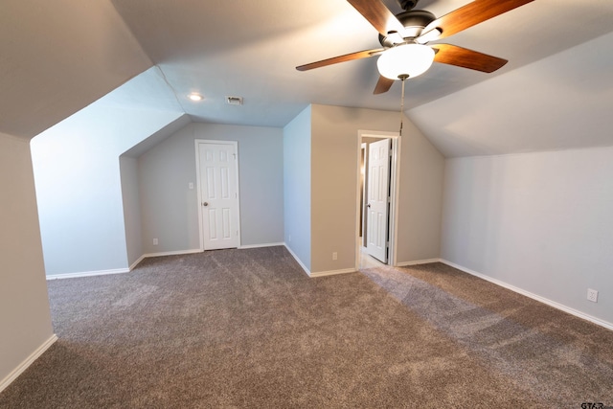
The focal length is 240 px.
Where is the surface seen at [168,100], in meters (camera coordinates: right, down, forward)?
(-1.76, -1.33, 3.01)

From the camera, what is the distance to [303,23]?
1511 mm

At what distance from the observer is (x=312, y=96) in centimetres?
283

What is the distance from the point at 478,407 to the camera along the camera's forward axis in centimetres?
145

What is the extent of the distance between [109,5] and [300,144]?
2.53m

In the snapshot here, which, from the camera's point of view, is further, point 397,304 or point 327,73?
point 397,304

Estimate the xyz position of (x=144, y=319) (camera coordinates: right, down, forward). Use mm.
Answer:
(-1632, 1155, 2377)

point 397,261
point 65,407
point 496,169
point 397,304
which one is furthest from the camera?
point 397,261

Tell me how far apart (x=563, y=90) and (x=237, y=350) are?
351cm

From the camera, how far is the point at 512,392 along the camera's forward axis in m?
1.56

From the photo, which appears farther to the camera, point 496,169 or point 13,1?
point 496,169

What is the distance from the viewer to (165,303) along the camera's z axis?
269 centimetres

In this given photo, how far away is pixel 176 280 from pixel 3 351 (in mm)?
1696

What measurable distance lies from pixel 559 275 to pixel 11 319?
16.1 feet

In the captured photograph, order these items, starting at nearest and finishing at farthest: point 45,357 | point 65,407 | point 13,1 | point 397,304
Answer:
point 13,1, point 65,407, point 45,357, point 397,304

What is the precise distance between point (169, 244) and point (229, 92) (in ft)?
10.1

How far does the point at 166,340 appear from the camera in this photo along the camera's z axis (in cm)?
206

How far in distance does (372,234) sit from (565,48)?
3.16m

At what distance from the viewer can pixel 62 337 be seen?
2.09 metres

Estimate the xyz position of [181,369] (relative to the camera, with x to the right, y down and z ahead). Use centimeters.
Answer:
(-92, 122, 175)

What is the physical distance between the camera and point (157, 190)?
13.7ft

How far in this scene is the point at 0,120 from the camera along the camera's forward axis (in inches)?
59.6

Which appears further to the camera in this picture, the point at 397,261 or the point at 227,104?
the point at 397,261
